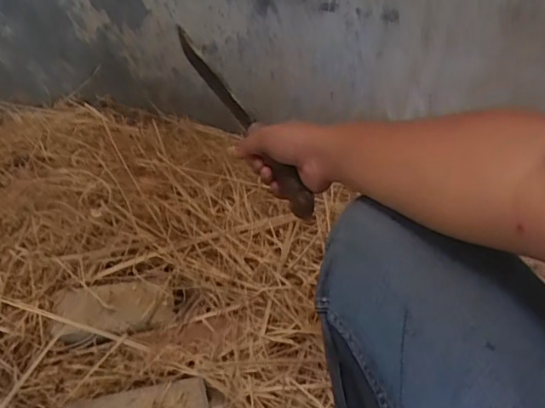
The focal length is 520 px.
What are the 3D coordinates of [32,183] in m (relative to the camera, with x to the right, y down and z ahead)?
(-0.506, -0.044, 1.064)

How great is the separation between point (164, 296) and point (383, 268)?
0.504 meters

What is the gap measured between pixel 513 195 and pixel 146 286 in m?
0.647

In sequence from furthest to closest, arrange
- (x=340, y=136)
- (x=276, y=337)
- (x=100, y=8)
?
(x=100, y=8) → (x=276, y=337) → (x=340, y=136)

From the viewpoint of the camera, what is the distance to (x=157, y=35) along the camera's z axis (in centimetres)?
112.9

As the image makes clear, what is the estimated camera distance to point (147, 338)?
834mm

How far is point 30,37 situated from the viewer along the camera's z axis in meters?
1.201

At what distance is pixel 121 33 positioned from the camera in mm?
1160

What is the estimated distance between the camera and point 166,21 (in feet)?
3.641

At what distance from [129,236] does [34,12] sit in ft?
2.073

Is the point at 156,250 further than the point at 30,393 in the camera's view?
Yes

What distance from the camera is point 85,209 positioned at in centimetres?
100.7

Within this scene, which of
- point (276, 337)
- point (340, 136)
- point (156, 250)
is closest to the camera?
point (340, 136)

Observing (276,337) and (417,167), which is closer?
(417,167)

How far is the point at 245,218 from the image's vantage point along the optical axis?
3.371ft

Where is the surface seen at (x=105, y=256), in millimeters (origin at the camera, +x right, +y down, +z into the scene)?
(-308, 97, 935)

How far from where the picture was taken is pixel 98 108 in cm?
123.3

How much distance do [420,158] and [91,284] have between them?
0.658m

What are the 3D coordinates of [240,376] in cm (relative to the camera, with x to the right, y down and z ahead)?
(-5.0, 26.8, 80.1)

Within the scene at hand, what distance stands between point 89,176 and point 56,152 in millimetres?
128

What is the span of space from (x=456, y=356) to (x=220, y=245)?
586 millimetres

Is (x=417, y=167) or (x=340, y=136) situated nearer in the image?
(x=417, y=167)

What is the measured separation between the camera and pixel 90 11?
1150mm
